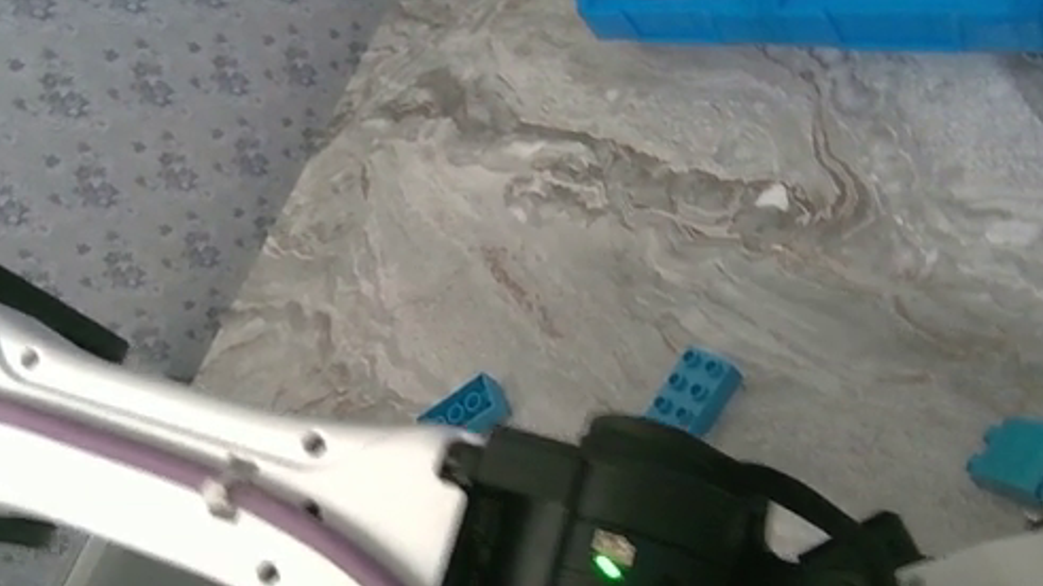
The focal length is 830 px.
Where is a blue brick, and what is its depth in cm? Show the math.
Pixel: (704, 381)
Opposite edges: (670, 378), (722, 410)
Span in pixels = √((722 - 670)² + (410 - 378)²) = 61 px
Physical span ≈ 3.5 cm
Distance from the camera = focal length · physical span / span in pixels = 830 · 3.5 / 61 = 47.6 cm
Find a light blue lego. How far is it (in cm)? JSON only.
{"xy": [479, 404], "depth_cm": 58.0}
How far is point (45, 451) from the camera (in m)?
0.227
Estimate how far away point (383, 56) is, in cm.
87.1
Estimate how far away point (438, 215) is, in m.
0.719
